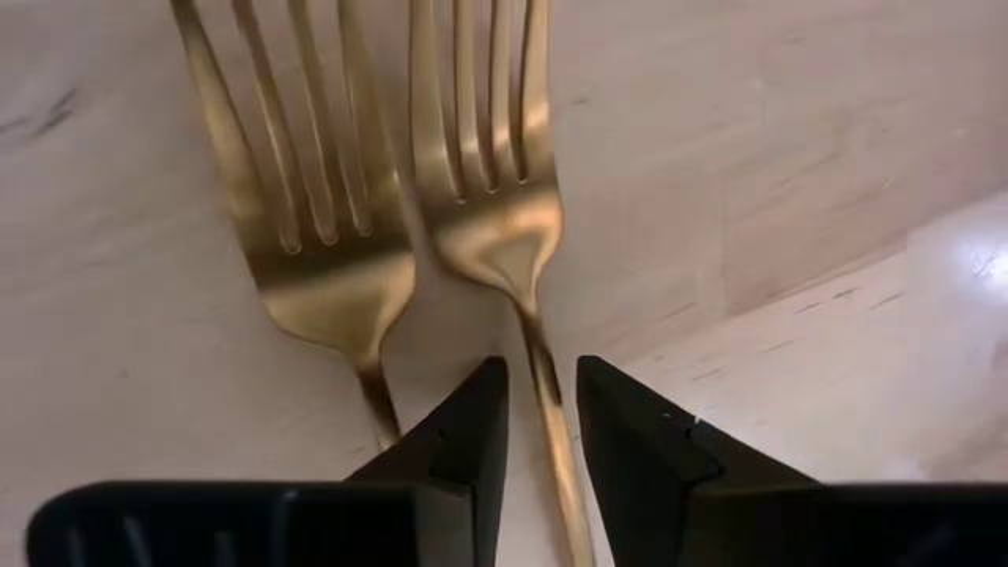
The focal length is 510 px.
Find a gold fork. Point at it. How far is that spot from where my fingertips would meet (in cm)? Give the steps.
Where the fingertips would meet: at (549, 373), depth: about 10.9 cm
Gold fork: at (323, 241), depth: about 8.1 cm
Ahead = object depth - fingertip depth = 8.1 - 10.9 = -2.8 cm
Right of the fingertips: about -3.9 cm
Down from the fingertips: about -2.6 cm
Straight-line distance = sqrt(ahead^2 + right^2 + down^2) = sqrt((-2.8)^2 + (-3.9)^2 + (-2.6)^2) = 5.5 cm
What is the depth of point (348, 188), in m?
0.081
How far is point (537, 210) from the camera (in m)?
0.094
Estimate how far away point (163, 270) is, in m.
0.079
